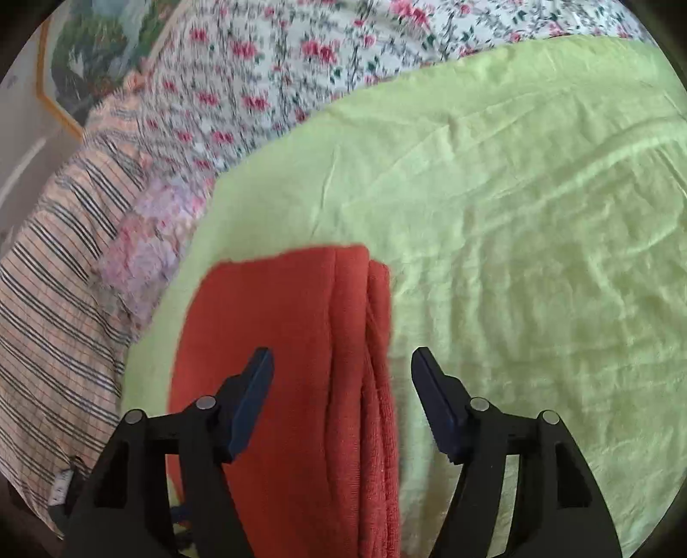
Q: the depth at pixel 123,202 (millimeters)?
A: Roughly 501 mm
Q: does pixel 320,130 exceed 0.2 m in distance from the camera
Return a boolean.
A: True
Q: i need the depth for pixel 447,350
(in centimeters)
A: Roughly 14.4 cm
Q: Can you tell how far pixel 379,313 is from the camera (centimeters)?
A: Roughly 15.9 cm
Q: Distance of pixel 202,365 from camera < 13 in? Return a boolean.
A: True
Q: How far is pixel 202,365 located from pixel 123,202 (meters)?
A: Roughly 0.619 m
